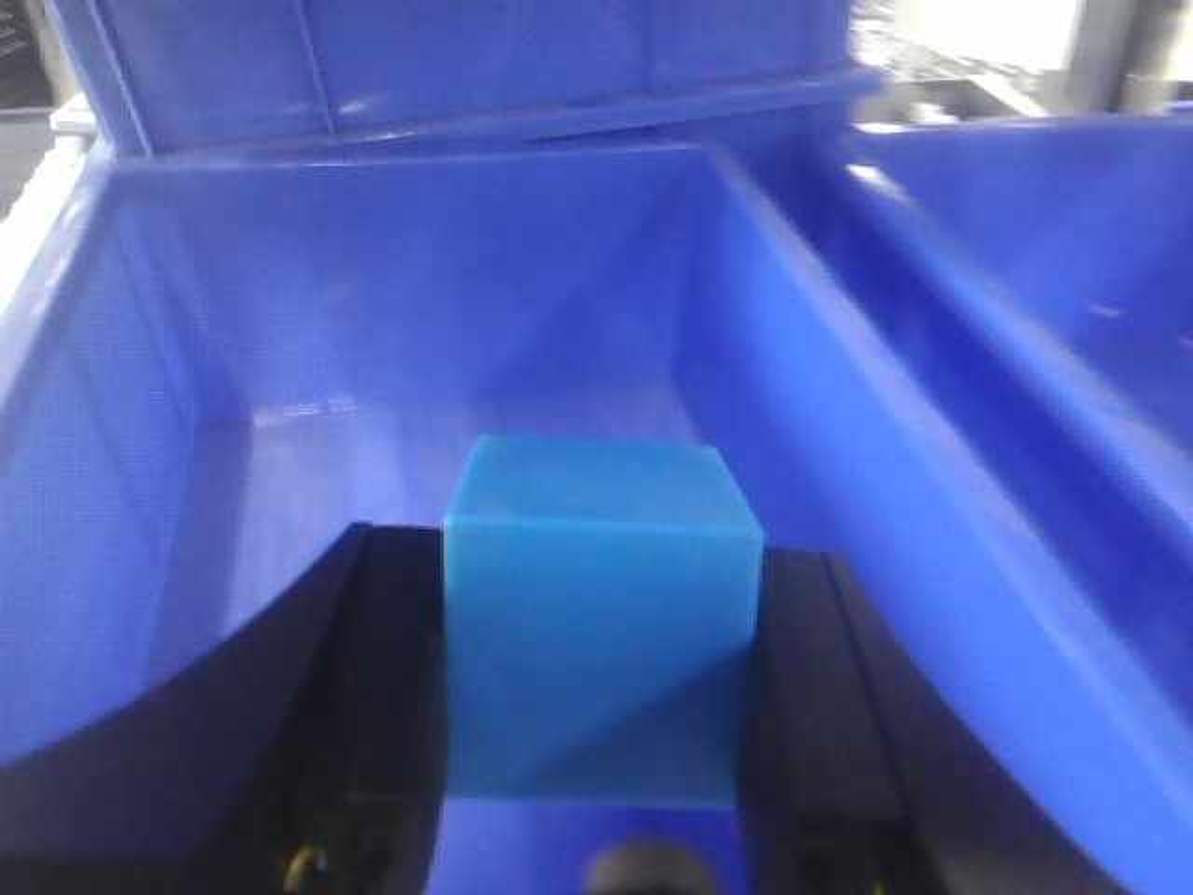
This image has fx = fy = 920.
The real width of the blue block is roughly 3.3 centimeters.
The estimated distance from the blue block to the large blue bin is 49.8 centimeters.
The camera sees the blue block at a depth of 9.8 centimeters.
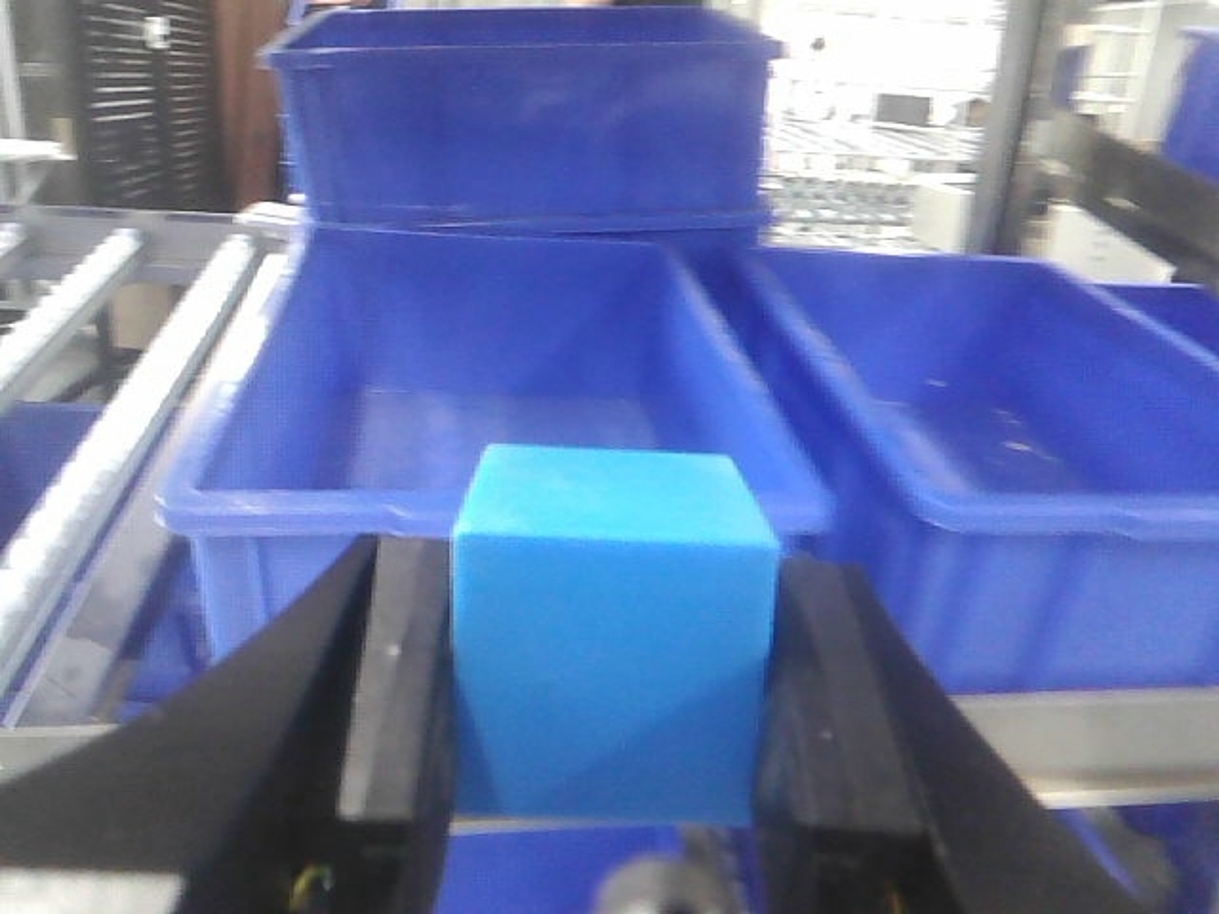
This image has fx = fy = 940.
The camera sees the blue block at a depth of 10.1 centimeters.
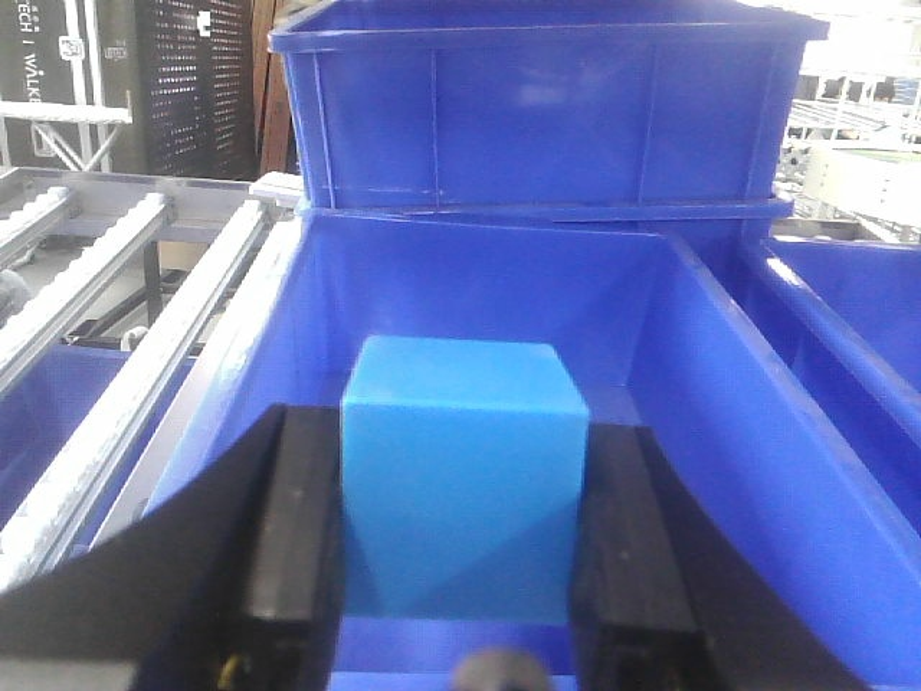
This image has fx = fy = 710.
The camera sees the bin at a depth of 51.0 centimeters.
